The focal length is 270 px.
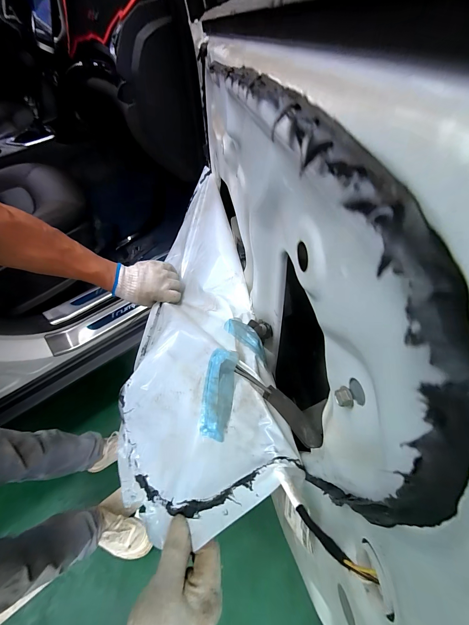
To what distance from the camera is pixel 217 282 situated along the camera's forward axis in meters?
0.448

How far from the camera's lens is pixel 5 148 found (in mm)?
1021

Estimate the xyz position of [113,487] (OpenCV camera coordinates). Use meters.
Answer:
(-0.454, 0.654, 0.995)

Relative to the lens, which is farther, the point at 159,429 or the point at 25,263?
the point at 25,263

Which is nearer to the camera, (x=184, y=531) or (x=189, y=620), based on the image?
(x=189, y=620)

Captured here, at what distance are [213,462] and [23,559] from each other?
1.819 ft

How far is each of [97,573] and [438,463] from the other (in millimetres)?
1305

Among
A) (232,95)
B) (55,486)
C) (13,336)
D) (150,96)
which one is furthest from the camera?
(55,486)

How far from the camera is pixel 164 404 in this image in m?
0.349

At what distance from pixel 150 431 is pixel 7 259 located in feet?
1.025

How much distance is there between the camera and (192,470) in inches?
12.67

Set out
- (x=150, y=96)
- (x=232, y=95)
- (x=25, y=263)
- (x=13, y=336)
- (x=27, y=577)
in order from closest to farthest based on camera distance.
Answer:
(x=232, y=95)
(x=25, y=263)
(x=27, y=577)
(x=150, y=96)
(x=13, y=336)

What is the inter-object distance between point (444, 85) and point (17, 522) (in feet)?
4.411

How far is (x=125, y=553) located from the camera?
0.843 meters

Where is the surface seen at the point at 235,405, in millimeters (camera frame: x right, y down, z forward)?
(1, 106, 302)

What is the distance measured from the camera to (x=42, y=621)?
2.612 ft

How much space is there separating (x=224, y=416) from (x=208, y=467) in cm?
6.2

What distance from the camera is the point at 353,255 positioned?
10.8cm

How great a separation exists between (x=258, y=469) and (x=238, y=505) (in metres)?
0.046

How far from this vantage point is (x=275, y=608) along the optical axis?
0.763m

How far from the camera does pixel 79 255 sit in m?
0.447

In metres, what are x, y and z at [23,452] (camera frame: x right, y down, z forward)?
(-0.505, 0.336, 0.635)

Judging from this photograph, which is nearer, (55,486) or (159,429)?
(159,429)
